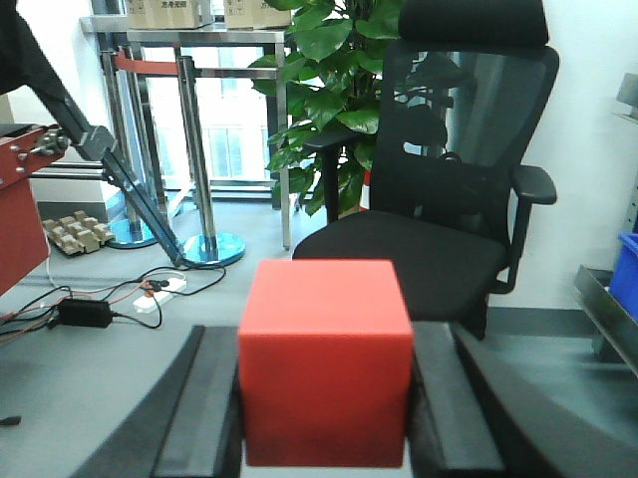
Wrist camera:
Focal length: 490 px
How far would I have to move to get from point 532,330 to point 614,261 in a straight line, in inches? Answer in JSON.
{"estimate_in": 13.7}
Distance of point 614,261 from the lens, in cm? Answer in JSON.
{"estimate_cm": 151.5}
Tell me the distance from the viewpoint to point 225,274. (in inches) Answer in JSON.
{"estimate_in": 82.4}
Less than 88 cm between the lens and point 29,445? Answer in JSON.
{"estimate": false}
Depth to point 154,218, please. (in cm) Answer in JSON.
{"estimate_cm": 188.1}
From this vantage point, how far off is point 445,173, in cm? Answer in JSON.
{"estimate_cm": 145.1}
